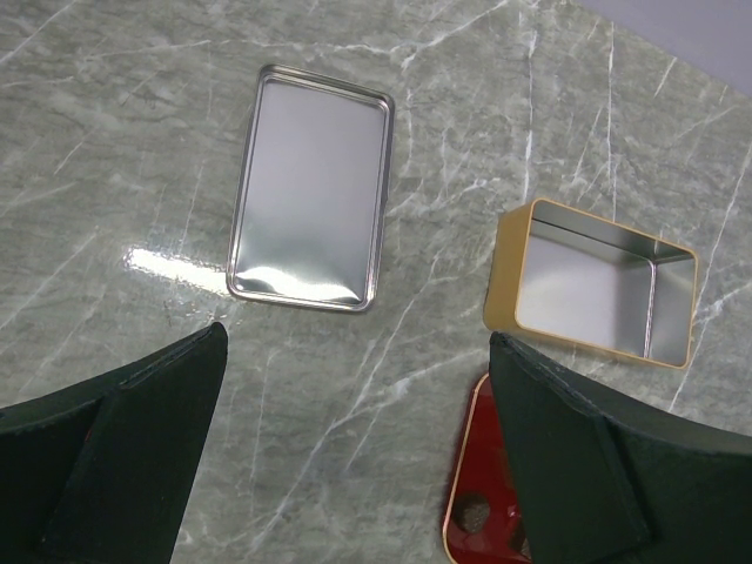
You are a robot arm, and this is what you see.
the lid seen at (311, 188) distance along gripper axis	22.5 cm.
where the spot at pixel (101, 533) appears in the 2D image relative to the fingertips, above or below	Below.
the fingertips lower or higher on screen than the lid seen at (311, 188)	Lower.
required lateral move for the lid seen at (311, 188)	Left.
